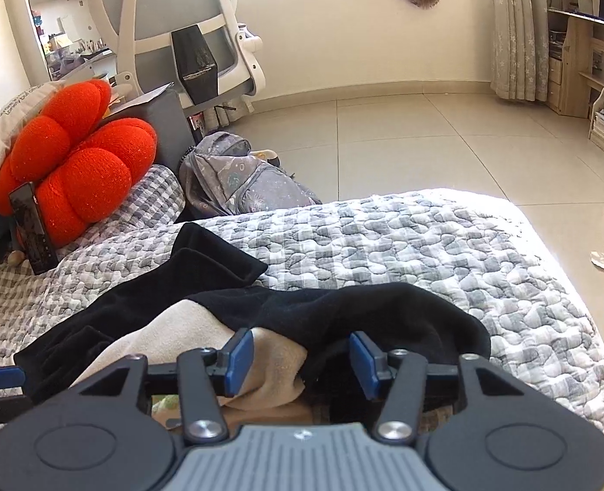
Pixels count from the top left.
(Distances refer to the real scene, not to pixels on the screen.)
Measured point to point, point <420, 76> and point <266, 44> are 3 feet apart.
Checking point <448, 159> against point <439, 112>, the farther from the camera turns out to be point <439, 112>.
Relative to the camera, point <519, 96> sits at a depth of 5 feet.
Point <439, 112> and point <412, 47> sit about 2 feet from each other.
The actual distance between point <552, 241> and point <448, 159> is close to 2 feet.
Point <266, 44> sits 6 feet from the camera.
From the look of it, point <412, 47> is 6 feet from the camera.
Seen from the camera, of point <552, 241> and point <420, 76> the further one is point <420, 76>.
